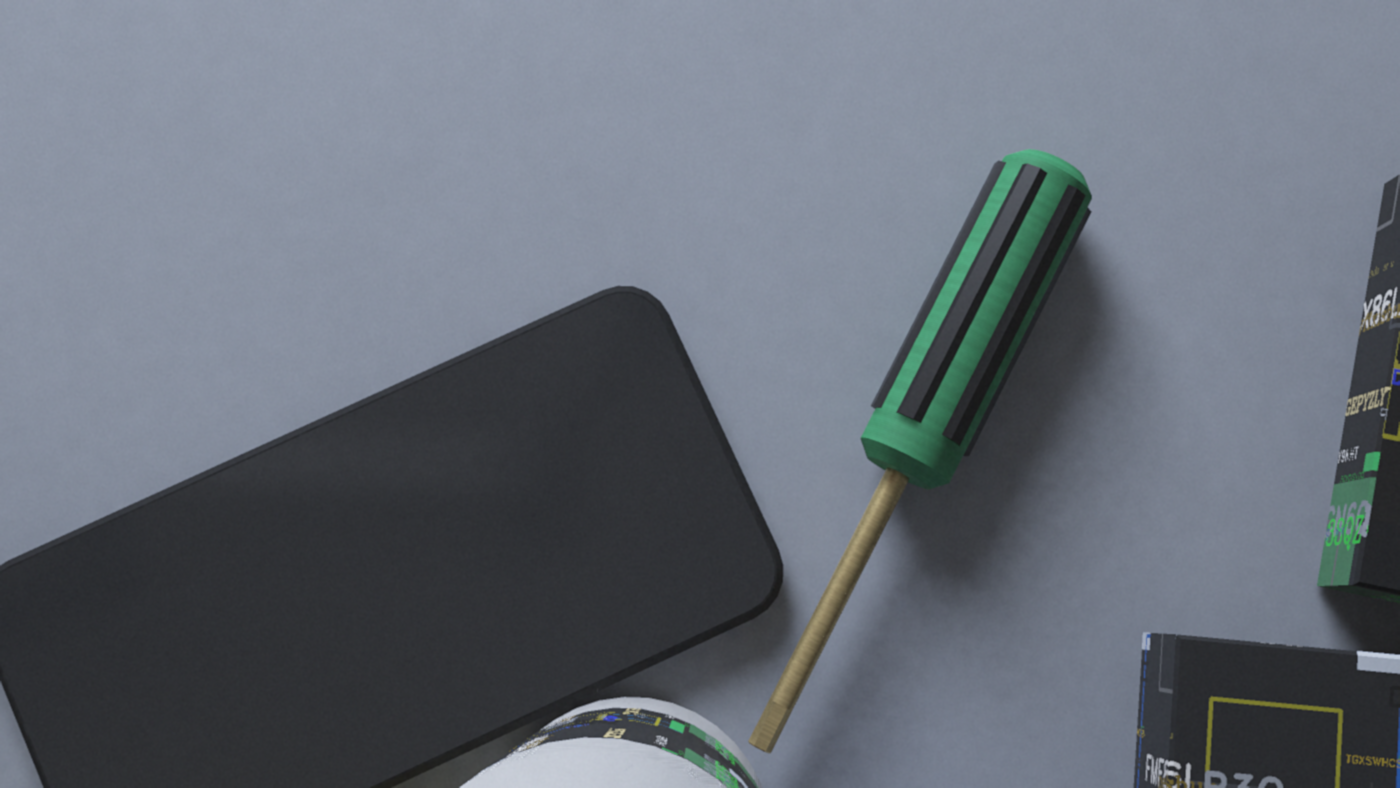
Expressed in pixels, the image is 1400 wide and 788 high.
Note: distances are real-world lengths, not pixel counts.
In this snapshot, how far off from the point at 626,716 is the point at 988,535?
0.344ft

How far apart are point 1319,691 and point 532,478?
165mm

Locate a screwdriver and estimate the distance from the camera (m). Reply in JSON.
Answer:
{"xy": [951, 368], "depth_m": 0.352}

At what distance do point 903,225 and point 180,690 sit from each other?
0.184 metres

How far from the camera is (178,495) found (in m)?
0.364

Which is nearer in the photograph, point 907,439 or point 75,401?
point 907,439

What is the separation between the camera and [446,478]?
14.32 inches

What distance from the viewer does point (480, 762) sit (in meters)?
0.364

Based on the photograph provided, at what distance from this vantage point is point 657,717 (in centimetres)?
31.1

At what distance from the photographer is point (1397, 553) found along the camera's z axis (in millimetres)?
346

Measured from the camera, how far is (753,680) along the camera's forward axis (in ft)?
1.201

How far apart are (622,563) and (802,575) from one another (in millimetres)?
39

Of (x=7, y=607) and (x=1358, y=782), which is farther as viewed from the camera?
(x=7, y=607)

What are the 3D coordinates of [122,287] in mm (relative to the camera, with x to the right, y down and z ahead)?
(-127, -23, 378)

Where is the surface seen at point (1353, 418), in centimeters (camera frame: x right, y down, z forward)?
(13.9, 0.5, 36.6)

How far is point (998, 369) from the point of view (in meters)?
0.357

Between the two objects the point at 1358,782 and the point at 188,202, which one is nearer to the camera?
the point at 1358,782

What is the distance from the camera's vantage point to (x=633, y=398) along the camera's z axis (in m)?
0.366
